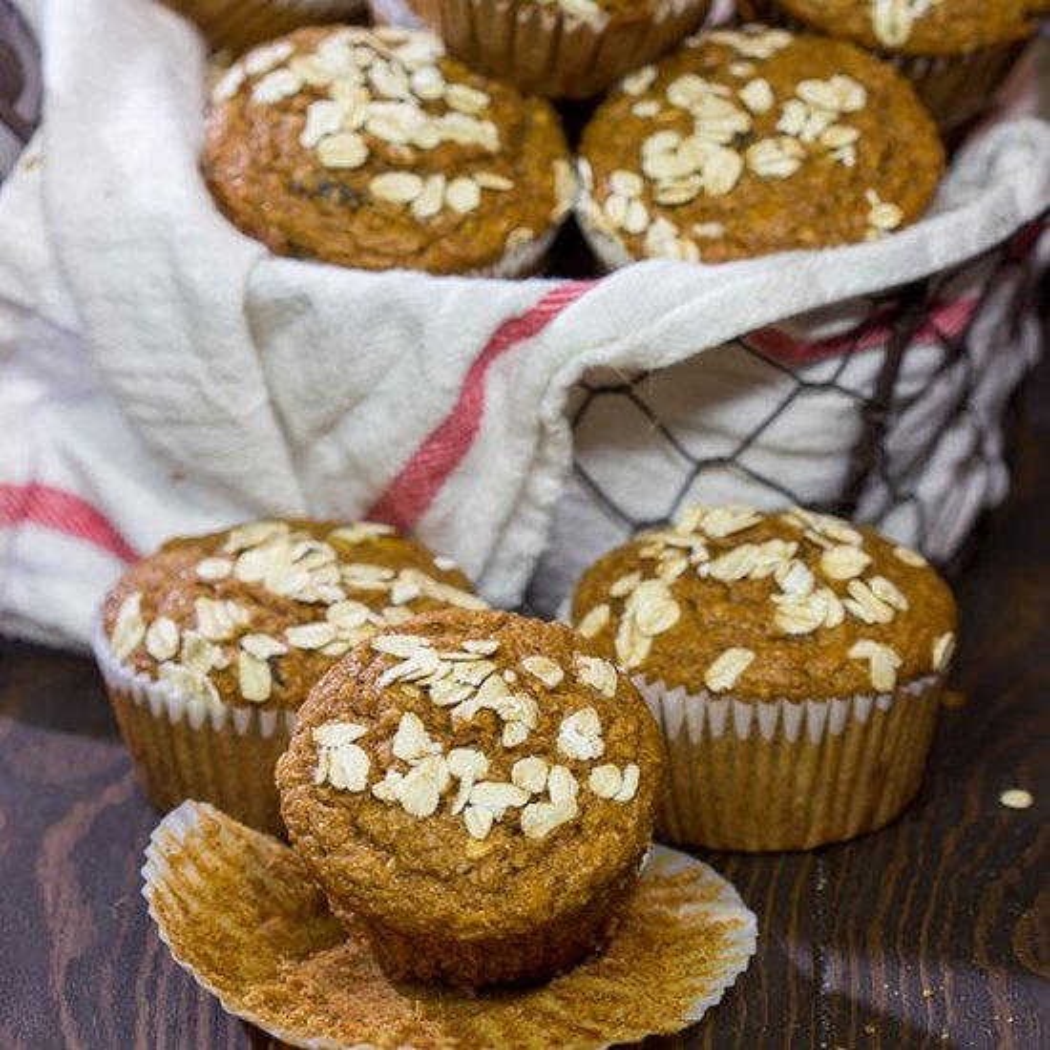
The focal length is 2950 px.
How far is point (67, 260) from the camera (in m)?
0.595
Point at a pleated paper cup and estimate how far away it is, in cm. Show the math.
Location: (791, 764)
Edges: (669, 779), (928, 749)
Size in the image = √((928 - 669)² + (779 - 749)²) = 261 px
Actual size ≈ 4.9 cm
Distance from the camera = focal length × actual size / size in the image = 2950 × 4.9 / 261 = 55.4 cm
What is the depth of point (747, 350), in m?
0.586
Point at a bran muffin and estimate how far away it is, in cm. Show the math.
Location: (472, 795)
Edges: (361, 646), (587, 955)
Size in the image = √((587 - 361)² + (955 - 646)²) = 383 px
Actual size ≈ 6.5 cm
Distance from the camera = focal length × actual size / size in the image = 2950 × 6.5 / 383 = 50.1 cm
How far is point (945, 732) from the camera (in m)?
0.605
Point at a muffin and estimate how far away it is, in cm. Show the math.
Location: (247, 644)
Edges: (125, 739), (396, 533)
Size in the image = √((396 - 125)² + (739 - 533)²) = 340 px
Actual size ≈ 6.5 cm
Distance from the camera = focal length × actual size / size in the image = 2950 × 6.5 / 340 = 56.4 cm
